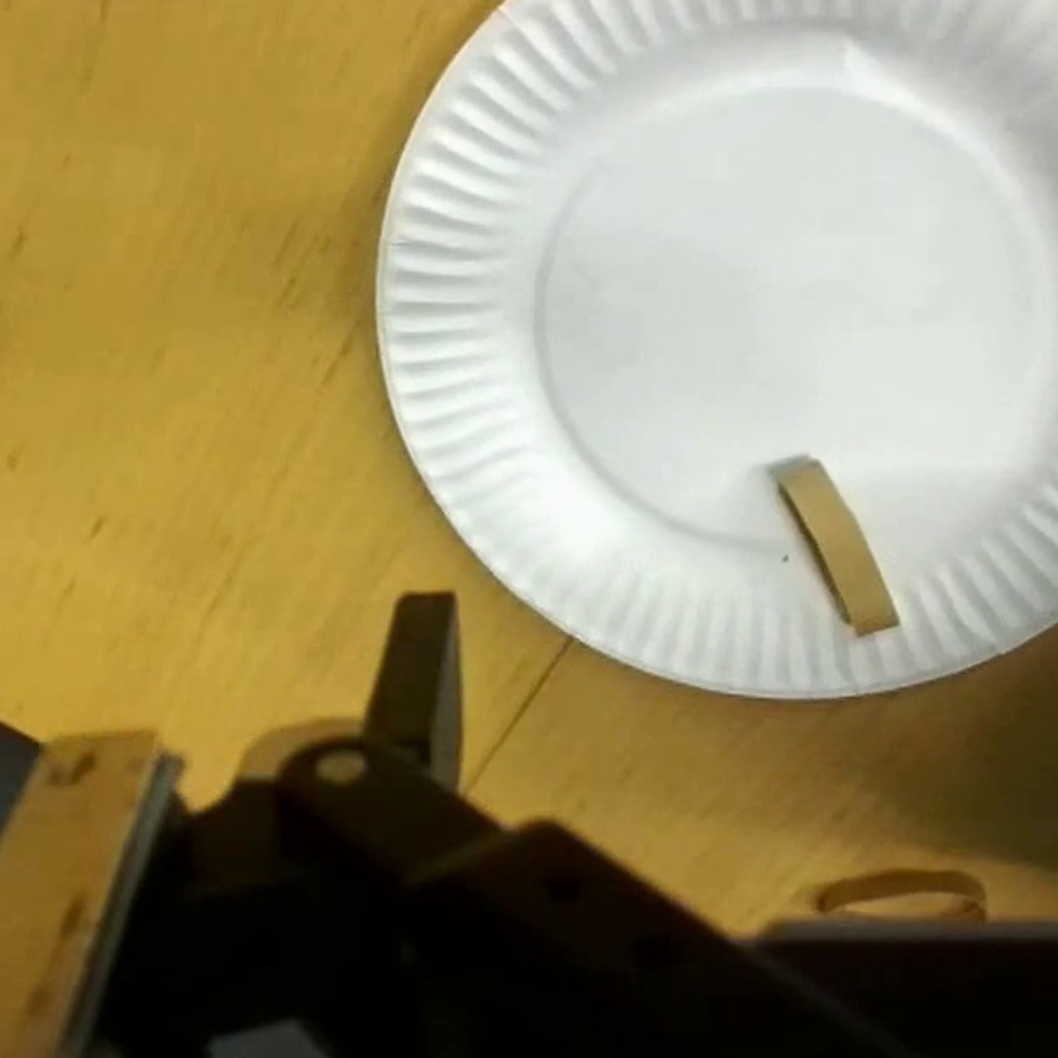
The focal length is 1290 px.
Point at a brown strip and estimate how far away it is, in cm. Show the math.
Location: (810, 492)
Edge pixels: (795, 460), (881, 630)
Apparent span = sqrt((881 - 795)**2 + (630 - 460)**2) = 191 px
Physical span ~ 5.6 cm
Distance = focal length * physical span / apparent span = 1290 * 5.6 / 191 = 37.8 cm
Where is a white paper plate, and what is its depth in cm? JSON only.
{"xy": [819, 215], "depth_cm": 33.8}
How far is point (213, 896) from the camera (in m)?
0.105
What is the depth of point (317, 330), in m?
0.381
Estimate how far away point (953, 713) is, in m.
0.405
